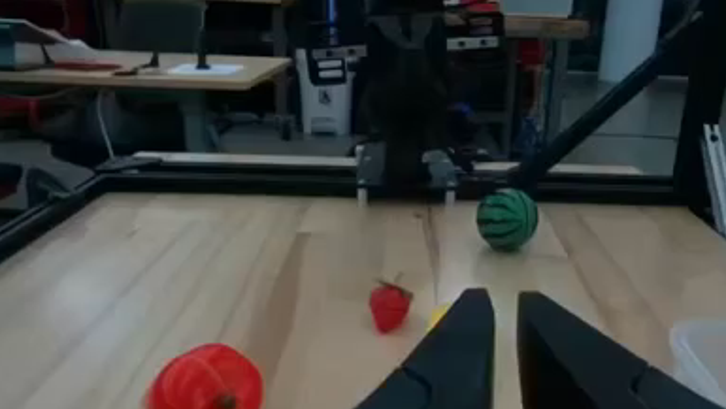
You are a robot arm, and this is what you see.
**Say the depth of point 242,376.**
It's roughly 34.9 cm from the lens.

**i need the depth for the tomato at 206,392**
I'd estimate 33.1 cm.

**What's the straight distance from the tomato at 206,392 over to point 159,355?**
Around 12.8 cm, point to point.

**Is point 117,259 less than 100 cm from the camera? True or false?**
True.

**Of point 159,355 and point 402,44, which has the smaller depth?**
Point 159,355 sits closer.

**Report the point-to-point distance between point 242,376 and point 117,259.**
Estimated: 29.7 cm.

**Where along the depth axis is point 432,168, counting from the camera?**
76.3 cm, roughly.

